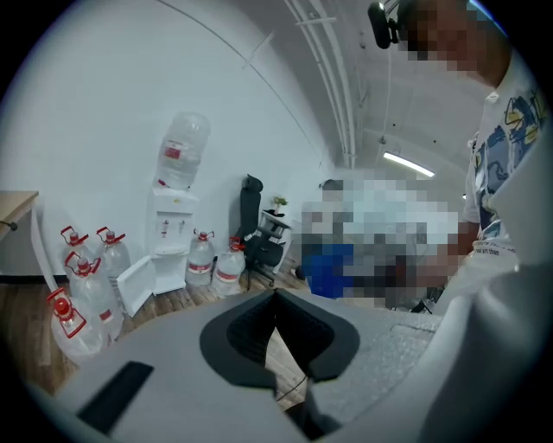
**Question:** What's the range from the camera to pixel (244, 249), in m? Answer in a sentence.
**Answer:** In this image, the depth of pixel (244, 249) is roughly 1.32 meters.

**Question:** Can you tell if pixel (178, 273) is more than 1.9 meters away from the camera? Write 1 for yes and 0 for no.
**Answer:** 0

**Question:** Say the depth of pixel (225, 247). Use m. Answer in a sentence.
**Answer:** In camera coordinates, pixel (225, 247) has a depth of 1.60 meters.

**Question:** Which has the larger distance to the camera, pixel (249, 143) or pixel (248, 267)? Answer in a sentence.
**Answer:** Seen from the camera, of pixel (249, 143) and pixel (248, 267) the further one is pixel (248, 267).

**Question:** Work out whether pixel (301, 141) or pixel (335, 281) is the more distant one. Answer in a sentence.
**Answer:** Ranking pixel (301, 141) and pixel (335, 281) by depth, the farther comes out as pixel (301, 141).

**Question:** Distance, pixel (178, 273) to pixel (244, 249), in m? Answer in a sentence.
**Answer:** The real-world distance between pixel (178, 273) and pixel (244, 249) is approximately 0.68 meters.

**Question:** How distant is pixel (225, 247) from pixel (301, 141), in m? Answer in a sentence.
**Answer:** The distance separating pixel (301, 141) and pixel (225, 247) is roughly 2.05 meters.

